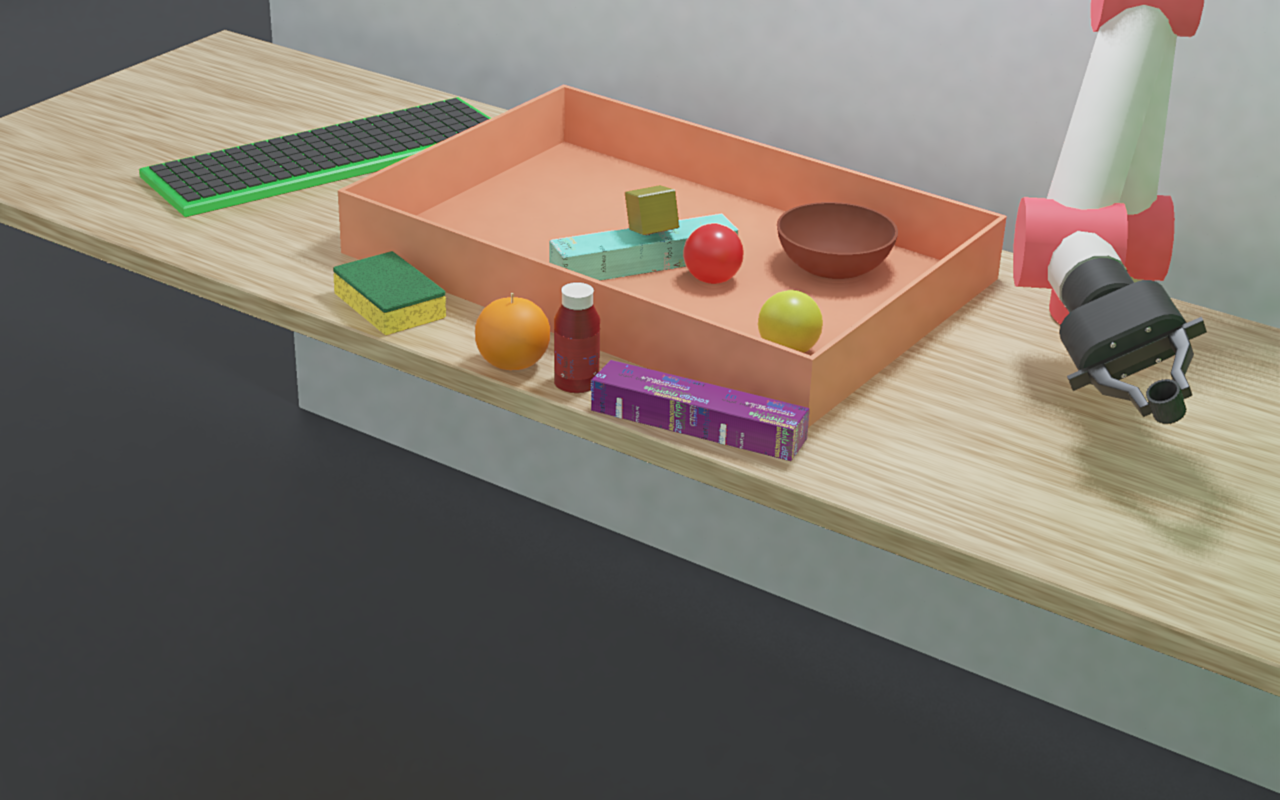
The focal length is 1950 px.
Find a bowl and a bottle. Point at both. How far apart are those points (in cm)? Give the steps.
Bowl: pixel (836, 235), depth ≈ 216.8 cm
Bottle: pixel (576, 340), depth ≈ 186.1 cm
Offset in the image plane ≈ 30.7 cm
Depth offset = 216.8 − 186.1 = 30.7 cm
Distance = √(offset in the image plane² + depth offset²) = √(30.7² + 30.7²) = 43.4 cm
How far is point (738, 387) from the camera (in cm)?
187.6
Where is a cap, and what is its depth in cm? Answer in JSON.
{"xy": [1166, 401], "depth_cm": 169.3}
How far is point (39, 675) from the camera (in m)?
2.55
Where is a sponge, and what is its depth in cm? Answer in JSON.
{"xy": [389, 292], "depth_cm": 199.4}
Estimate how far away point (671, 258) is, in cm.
211.3
